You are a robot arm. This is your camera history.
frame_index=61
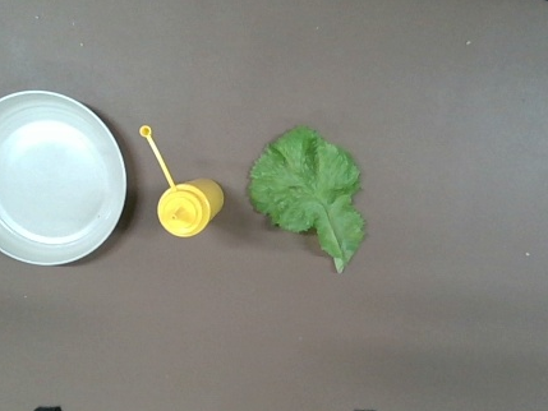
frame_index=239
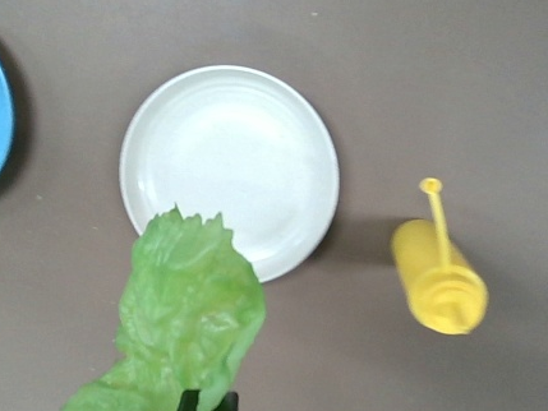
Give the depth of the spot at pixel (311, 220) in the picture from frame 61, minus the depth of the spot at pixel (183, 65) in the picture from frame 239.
4.3 inches

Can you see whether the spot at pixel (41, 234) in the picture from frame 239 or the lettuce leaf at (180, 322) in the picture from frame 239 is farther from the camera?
the spot at pixel (41, 234) in the picture from frame 239

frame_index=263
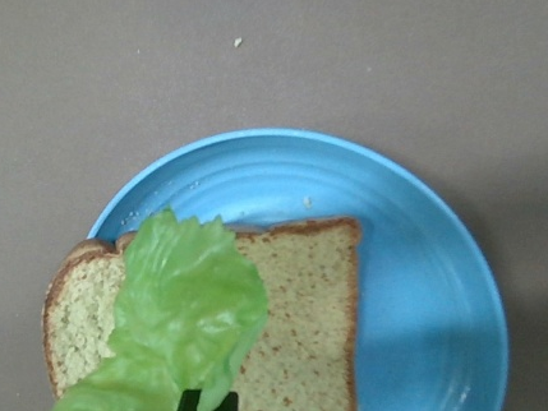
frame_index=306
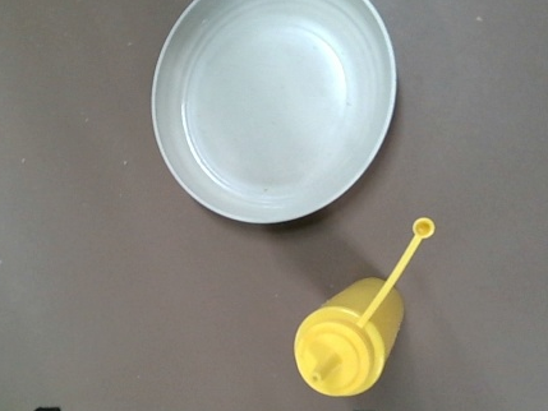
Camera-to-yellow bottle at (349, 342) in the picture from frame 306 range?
9.6 inches

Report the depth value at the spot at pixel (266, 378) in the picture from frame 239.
20.0 inches

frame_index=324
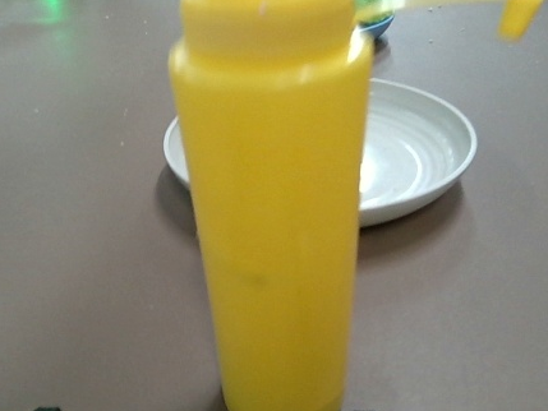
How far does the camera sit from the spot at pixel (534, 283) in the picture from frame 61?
23.3 inches

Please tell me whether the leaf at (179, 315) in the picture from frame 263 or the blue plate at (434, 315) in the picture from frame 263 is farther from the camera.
the blue plate

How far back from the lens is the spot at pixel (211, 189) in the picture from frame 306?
16.1 inches

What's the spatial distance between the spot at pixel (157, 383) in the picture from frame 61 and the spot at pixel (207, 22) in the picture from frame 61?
17.1 inches

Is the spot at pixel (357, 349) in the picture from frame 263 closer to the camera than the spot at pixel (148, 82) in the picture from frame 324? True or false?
true

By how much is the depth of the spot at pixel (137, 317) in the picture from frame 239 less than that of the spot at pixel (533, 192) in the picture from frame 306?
7.4 inches

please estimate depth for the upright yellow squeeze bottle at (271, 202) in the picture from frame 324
4.5 inches

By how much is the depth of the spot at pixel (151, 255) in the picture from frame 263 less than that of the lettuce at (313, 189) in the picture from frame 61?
16.1 inches

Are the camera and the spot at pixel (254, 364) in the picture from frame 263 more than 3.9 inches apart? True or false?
true

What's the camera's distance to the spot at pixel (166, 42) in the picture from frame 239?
17.8 inches

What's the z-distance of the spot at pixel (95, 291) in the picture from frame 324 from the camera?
9.6 inches

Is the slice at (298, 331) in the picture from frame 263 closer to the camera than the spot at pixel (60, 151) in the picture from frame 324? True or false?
true

